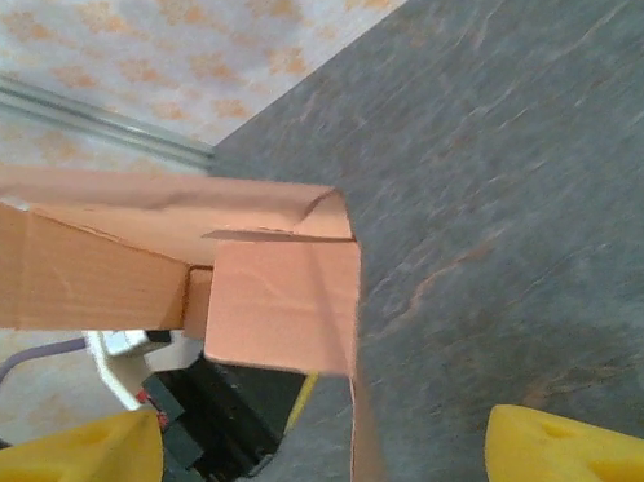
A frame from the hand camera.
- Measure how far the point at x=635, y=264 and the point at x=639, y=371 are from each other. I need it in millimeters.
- About 53 mm
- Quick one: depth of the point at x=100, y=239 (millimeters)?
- About 175 mm
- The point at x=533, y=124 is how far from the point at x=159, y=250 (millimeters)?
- About 246 mm
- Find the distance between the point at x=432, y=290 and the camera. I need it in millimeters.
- About 365 mm
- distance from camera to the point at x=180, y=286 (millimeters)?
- About 255 mm
